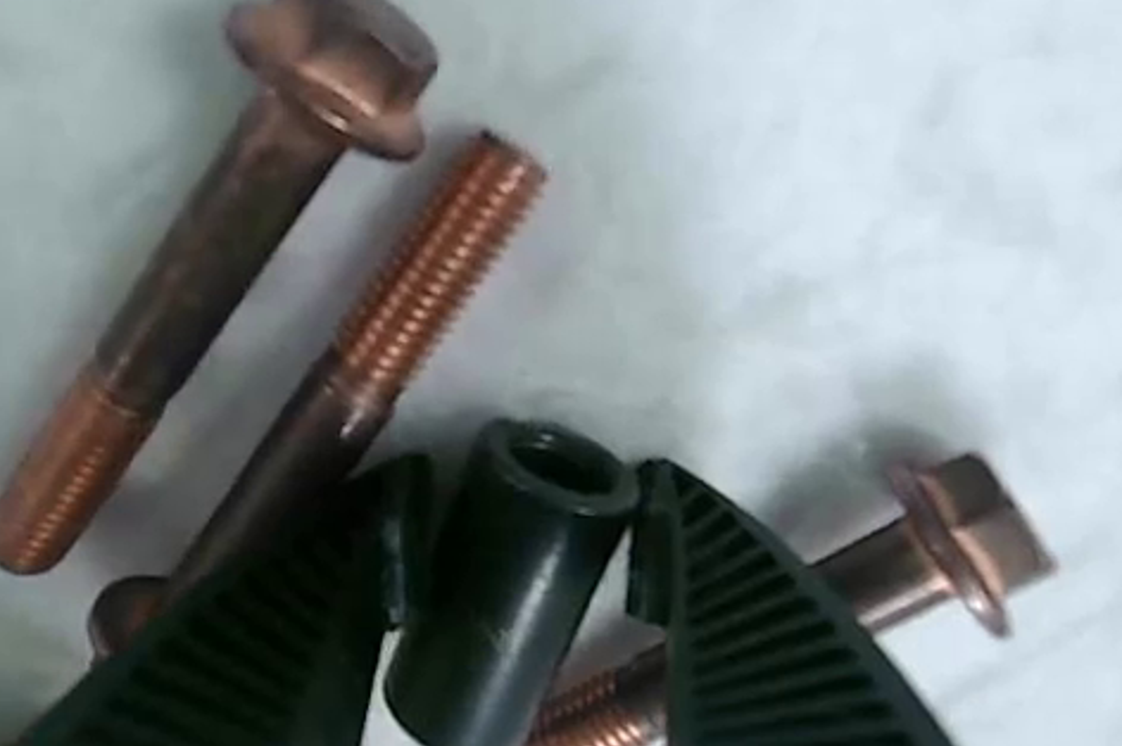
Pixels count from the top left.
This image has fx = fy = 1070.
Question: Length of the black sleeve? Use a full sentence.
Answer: The maximum extent of the black sleeve is roughly 1.6 inches.

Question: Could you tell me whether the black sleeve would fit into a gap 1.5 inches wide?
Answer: Yes

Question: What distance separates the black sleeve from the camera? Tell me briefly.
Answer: The black sleeve is at a depth of 4.7 inches.

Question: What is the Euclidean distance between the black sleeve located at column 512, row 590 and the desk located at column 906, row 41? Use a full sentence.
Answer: The desk lies at a distance from the black sleeve of about 2.9 inches.

